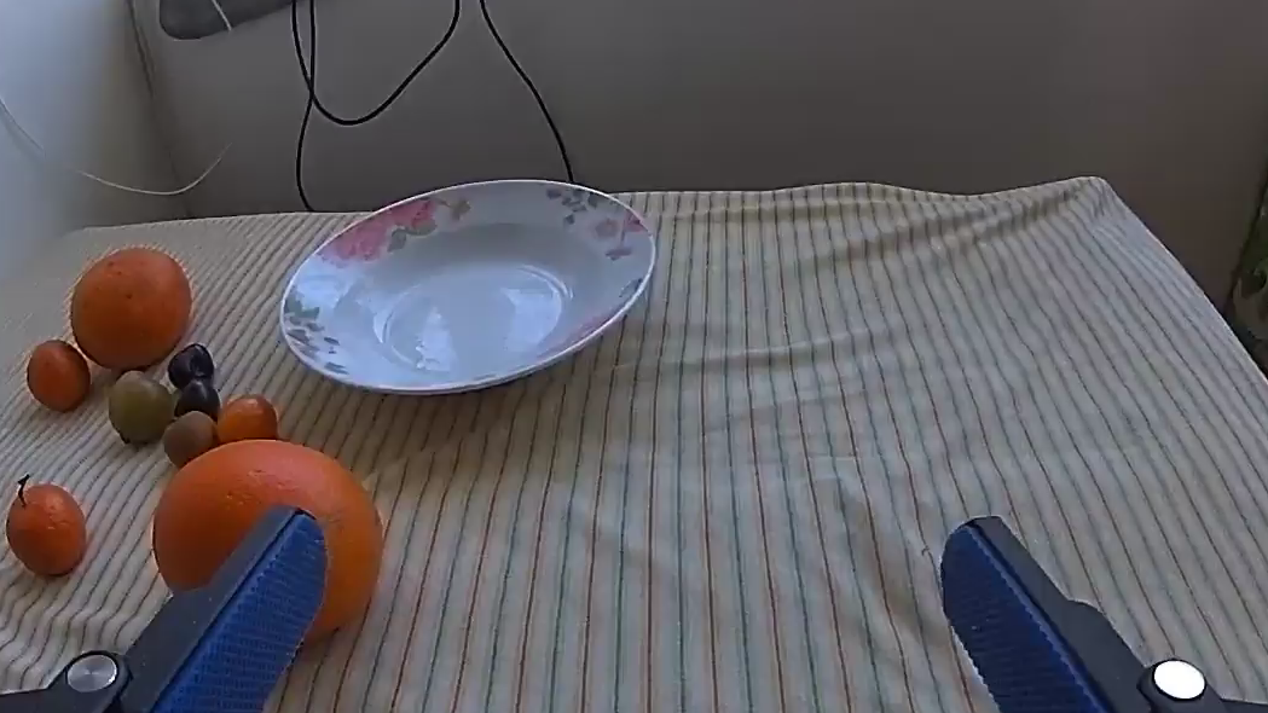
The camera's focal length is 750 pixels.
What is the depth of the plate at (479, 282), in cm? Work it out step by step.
Actual size ≈ 17.1 cm
Edge pixels: (284, 339), (652, 235)
Size in pixels = √((652 − 284)² + (339 − 235)²) = 382 px
Depth = focal length × actual size / size in pixels = 750 × 17.1 / 382 = 33.6 cm
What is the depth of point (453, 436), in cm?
28.5
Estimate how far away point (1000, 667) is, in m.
0.08
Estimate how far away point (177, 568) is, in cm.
18.0
